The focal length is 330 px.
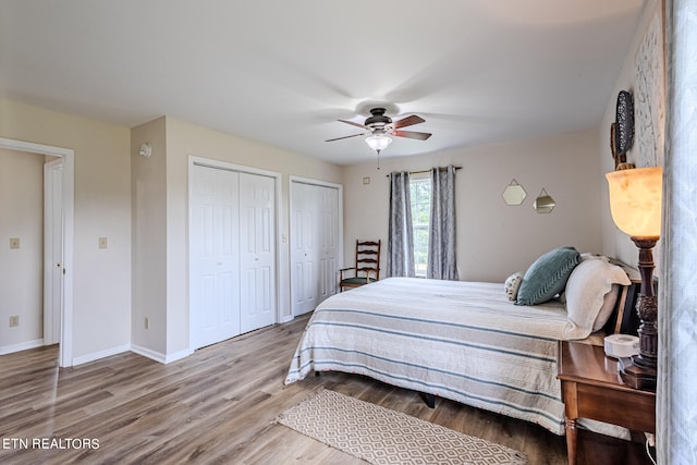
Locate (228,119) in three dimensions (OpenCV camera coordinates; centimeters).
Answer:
(-119, -112, 329)

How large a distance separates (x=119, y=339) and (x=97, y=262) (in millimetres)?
831

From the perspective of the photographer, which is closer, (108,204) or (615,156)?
(615,156)

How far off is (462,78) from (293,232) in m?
3.00

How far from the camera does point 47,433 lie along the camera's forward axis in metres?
2.06

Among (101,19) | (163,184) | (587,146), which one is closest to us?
(101,19)

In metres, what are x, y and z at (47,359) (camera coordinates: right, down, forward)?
(-2.99, 1.26, 3.29)

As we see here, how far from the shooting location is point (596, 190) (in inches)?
149

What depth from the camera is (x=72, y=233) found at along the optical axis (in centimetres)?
311

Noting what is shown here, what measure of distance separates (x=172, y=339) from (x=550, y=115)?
432 cm

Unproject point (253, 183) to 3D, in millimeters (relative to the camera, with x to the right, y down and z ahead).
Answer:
(-1194, -614, 4152)

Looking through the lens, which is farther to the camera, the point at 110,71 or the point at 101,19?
the point at 110,71

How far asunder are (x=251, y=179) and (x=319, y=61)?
2222 millimetres

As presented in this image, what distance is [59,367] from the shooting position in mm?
3080

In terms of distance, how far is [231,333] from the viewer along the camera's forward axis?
12.7 ft

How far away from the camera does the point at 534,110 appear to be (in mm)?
3154

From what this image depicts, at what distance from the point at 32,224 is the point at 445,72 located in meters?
4.54

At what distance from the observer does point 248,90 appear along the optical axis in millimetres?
2637

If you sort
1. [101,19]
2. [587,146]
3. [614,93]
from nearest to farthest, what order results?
[101,19] → [614,93] → [587,146]

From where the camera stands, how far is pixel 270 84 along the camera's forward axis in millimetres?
2521

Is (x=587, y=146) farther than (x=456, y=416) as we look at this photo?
Yes

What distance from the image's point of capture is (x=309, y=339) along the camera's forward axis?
279 cm

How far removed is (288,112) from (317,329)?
6.53 feet
